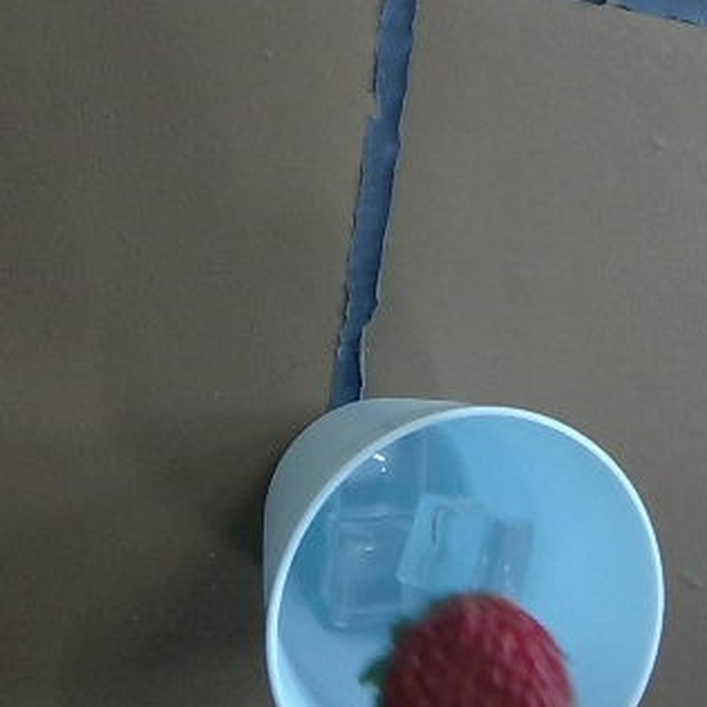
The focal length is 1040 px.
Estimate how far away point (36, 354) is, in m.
0.248
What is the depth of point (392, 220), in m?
0.273
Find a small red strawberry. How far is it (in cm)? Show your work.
Location: (475, 676)
Endpoints: (381, 668), (564, 668)
Apparent span = 564 − 381 = 183 px
Actual span ≈ 2.9 cm
Distance from the camera = focal length × actual span ÷ apparent span = 1040 × 2.9 ÷ 183 = 16.5 cm
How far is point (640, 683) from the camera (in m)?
0.200
